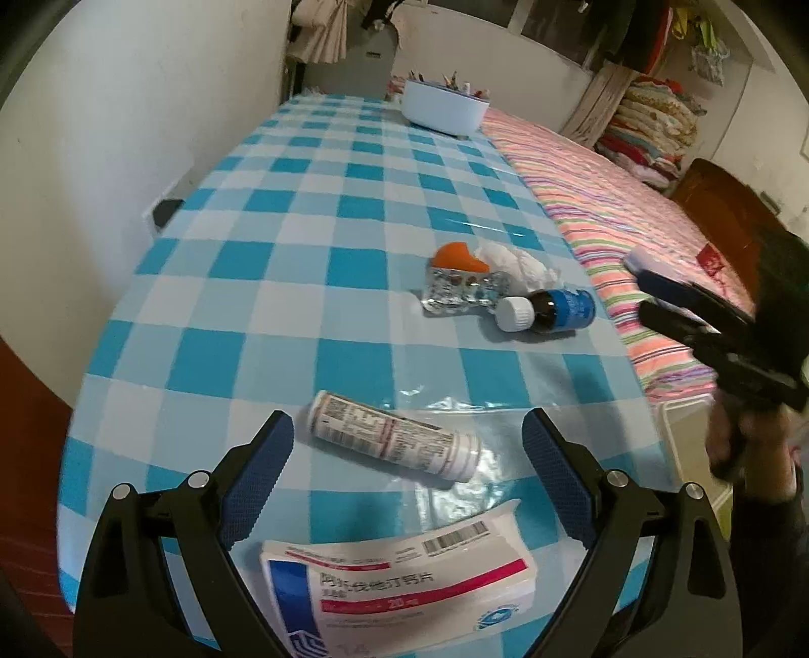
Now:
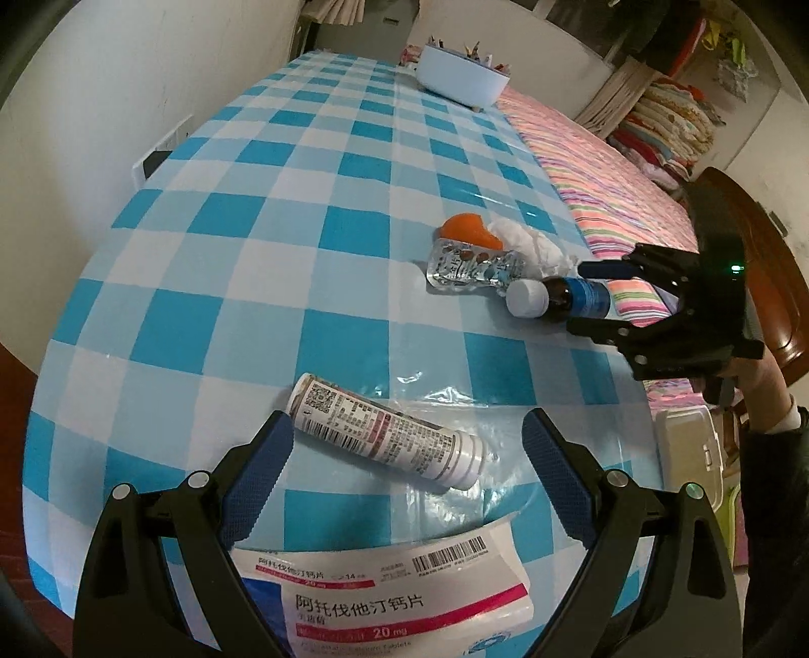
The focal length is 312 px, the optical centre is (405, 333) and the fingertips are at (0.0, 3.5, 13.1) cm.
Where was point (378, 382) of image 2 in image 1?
[386, 396]
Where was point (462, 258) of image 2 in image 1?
[453, 284]
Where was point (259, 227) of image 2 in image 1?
[271, 270]
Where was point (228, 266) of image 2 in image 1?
[248, 305]
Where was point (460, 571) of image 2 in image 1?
[466, 551]
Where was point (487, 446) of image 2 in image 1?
[484, 443]
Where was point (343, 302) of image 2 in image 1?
[350, 331]
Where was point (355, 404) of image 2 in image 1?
[365, 412]
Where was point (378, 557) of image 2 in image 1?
[393, 543]
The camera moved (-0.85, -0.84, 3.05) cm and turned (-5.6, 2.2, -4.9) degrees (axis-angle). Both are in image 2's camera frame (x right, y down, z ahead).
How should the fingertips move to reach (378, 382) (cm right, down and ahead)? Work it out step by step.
Same point in image 1: (386, 396)
Lens distortion: small
With the camera's turn undone = (386, 396) rotated by (5.6, -2.2, 4.9) degrees = (370, 363)
Disparity in y = 363 - 382 = -19 px
Pixels from centre = 363 - 333 = 30 px
Depth = (focal length * move down - pixels from centre * move ahead) / disparity = (312 * (-0.84) - 30 * 3.05) / (-19) = (-262.08 - 91.5) / (-19) = -353.58 / (-19) = 18.6 cm
Right of the camera = (x - centre x) * depth / focal length = (378 - 405) * 18.6 / 312 = -1.6 cm
Down from the camera = (y - centre y) * depth / focal length = (382 - 333) * 18.6 / 312 = 2.9 cm
From the fingertips = (right, down, depth) - fingertips = (-1.6, 2.9, 18.6) - (0.0, 3.5, 13.1) = (-1.6, -0.6, 5.5) cm
If I closed now, would that point be between the fingertips? no
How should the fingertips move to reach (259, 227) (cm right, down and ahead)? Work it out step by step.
Same point in image 1: (271, 270)
Lens distortion: too large to triangulate
Depth by eye: about 22.1 cm
Right of the camera: about -11.7 cm
Down from the camera: about -8.5 cm
From the fingertips = (right, down, depth) - fingertips = (-11.7, -8.5, 22.1) - (0.0, 3.5, 13.1) = (-11.7, -12.0, 9.0) cm
If I closed now, would that point be between the fingertips? no
